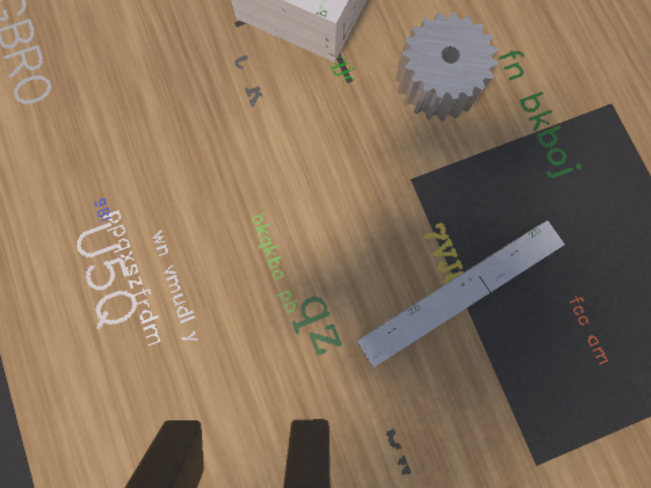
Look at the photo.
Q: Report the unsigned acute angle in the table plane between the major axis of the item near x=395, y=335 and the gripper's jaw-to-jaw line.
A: 31 deg.
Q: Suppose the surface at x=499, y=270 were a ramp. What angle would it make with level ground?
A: 0 deg.
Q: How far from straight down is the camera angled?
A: 10 deg.
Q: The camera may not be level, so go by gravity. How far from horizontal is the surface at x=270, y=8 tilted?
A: 90 deg.
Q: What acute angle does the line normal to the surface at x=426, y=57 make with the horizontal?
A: 90 deg.
